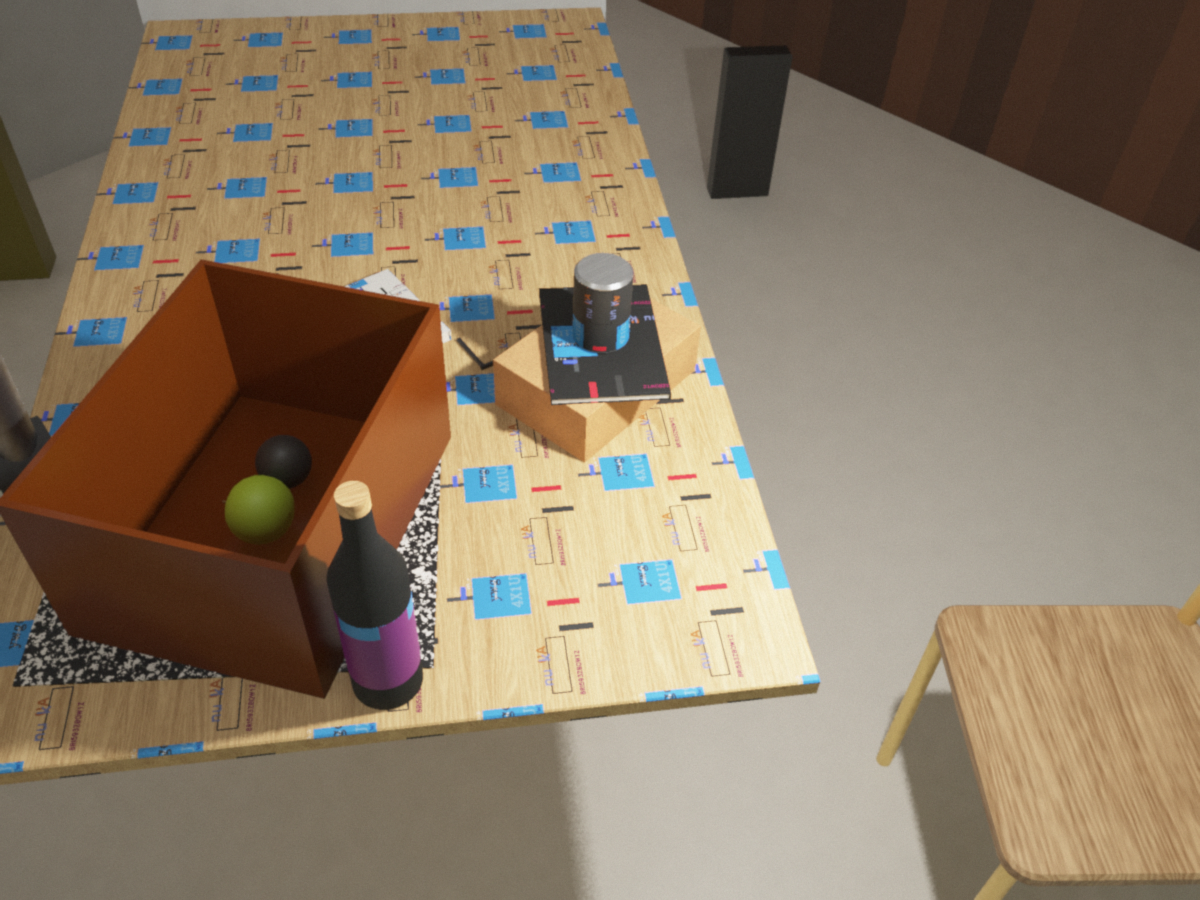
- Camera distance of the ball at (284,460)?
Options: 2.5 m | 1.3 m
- 1.3 m
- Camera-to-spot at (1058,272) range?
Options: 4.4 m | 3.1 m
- 3.1 m
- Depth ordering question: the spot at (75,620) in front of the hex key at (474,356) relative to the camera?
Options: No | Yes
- Yes
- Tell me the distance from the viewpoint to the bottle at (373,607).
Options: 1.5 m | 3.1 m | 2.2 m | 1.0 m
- 1.0 m
